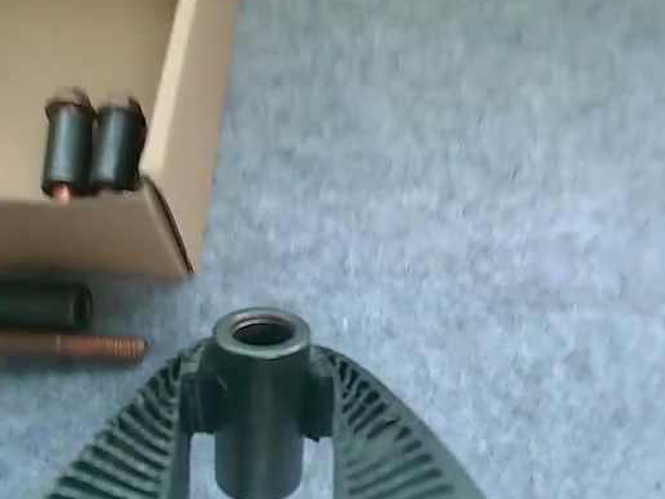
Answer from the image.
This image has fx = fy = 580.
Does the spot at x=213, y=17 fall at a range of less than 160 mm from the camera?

no

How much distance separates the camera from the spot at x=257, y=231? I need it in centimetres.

24.6

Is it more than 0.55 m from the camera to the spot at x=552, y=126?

no

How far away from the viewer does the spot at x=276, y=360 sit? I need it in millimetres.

104

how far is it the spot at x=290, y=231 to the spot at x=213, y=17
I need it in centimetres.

9.0

